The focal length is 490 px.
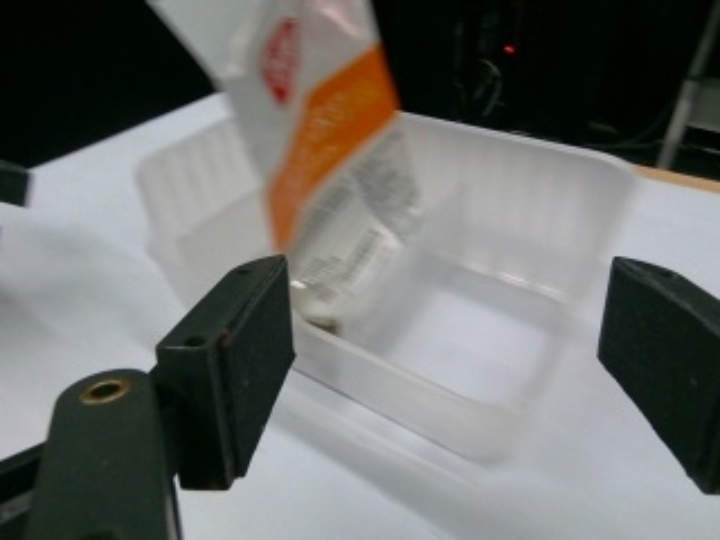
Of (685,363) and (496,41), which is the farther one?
(496,41)

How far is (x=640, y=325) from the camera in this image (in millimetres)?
85

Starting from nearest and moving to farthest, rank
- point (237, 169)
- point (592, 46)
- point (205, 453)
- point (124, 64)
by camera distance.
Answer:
point (205, 453), point (237, 169), point (124, 64), point (592, 46)

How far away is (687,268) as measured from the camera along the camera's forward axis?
29.8cm

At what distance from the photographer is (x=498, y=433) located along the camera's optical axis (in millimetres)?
190

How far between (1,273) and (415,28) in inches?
52.46

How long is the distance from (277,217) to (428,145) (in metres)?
0.126

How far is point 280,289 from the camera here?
94 mm

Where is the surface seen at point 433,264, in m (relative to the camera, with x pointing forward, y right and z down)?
(0.289, 0.044, -0.003)

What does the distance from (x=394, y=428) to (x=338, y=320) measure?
0.193ft

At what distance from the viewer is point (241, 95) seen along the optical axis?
0.580 ft

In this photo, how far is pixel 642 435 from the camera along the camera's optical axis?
214 millimetres

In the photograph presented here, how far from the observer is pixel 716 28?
1.202 metres

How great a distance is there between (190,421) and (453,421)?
0.476ft

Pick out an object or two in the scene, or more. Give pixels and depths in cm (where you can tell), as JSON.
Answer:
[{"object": "clear plastic tub", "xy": [556, 203]}, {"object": "packet", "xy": [316, 124], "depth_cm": 21.9}]

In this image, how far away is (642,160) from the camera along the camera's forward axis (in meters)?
1.697

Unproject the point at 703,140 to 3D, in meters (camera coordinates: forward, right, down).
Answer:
(1.690, 1.268, -0.479)
